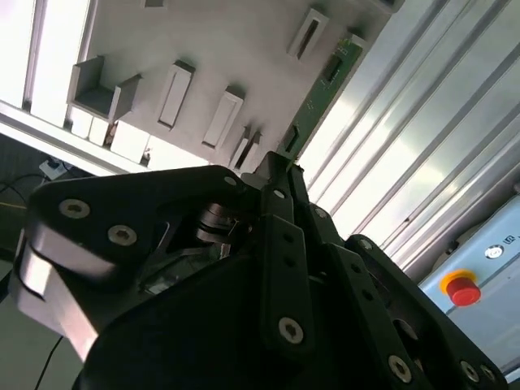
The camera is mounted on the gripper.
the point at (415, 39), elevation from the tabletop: 0.0 centimeters
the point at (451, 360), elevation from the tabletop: 23.9 centimeters
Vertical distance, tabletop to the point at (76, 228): 23.4 centimeters
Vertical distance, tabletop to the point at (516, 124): 0.0 centimeters
